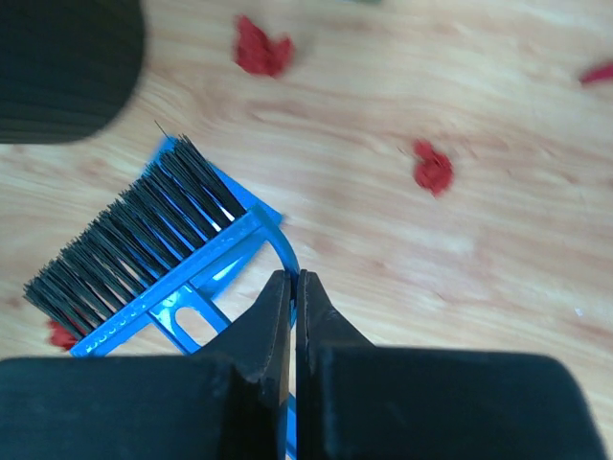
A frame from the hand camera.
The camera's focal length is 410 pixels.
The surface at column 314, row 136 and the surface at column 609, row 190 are 0.227 m apart.
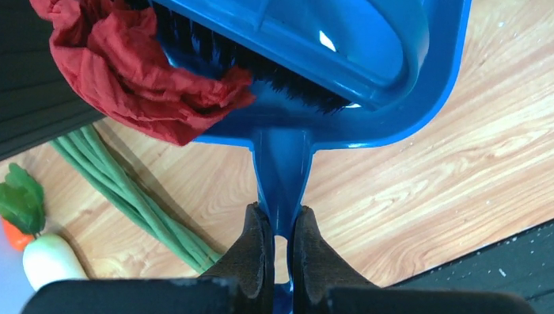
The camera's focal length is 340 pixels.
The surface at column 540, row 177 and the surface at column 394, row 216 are 0.121 m apart.
